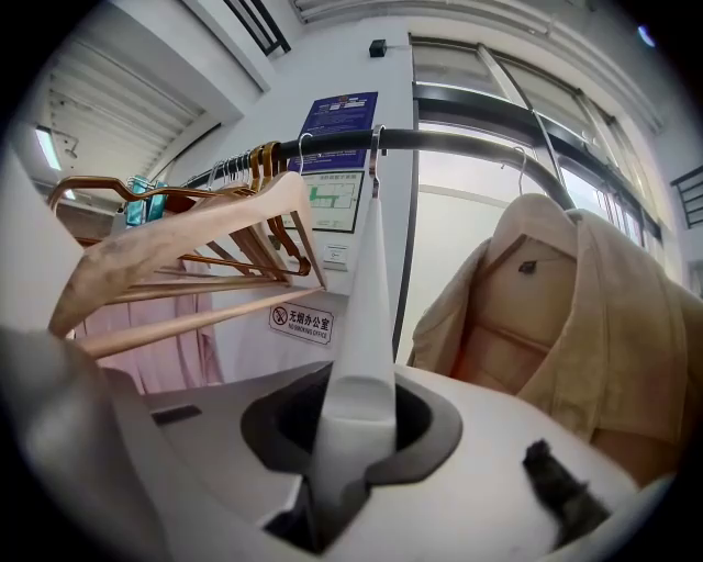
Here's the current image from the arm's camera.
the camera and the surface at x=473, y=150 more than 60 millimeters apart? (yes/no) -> yes
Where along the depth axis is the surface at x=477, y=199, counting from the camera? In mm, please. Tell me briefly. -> Looks like 700 millimeters.
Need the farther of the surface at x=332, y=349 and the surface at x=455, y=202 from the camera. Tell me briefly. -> The surface at x=455, y=202, I'd say.
